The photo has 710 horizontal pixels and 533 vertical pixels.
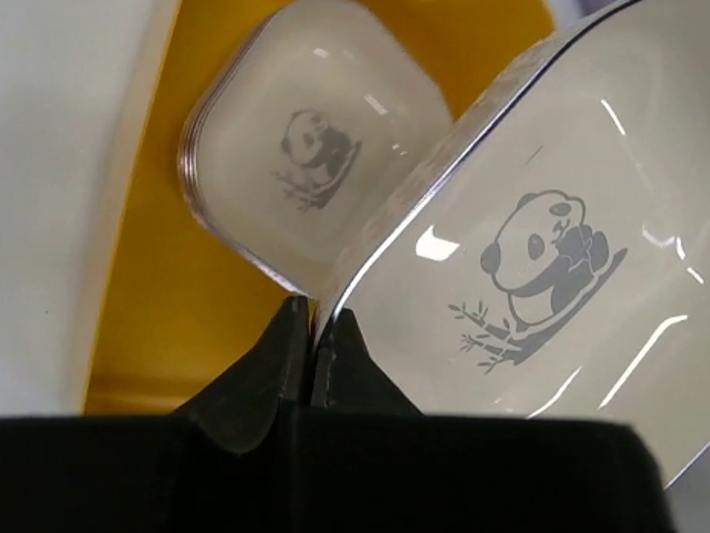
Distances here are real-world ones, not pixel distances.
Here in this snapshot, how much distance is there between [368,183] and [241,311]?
11.0cm

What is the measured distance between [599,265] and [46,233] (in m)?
0.261

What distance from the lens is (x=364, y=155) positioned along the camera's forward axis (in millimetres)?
364

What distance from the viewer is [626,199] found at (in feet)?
0.665

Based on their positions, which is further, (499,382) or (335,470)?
(499,382)

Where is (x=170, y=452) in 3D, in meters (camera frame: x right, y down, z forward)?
(-0.011, 0.012, 0.037)

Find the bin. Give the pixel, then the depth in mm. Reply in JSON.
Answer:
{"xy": [147, 307], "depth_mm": 334}

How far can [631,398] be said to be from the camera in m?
0.222

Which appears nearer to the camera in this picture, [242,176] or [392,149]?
[242,176]

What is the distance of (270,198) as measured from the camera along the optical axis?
33.3 centimetres

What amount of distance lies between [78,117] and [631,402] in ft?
0.934

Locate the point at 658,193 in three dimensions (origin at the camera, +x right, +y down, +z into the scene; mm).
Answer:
(104, -25, 206)

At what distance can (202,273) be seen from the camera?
34.9cm

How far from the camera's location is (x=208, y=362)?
0.361 metres

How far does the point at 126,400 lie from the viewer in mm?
337

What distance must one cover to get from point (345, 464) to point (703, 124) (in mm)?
202

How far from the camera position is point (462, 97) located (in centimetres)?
37.0

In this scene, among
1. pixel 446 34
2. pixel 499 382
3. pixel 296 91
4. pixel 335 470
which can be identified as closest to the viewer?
pixel 335 470
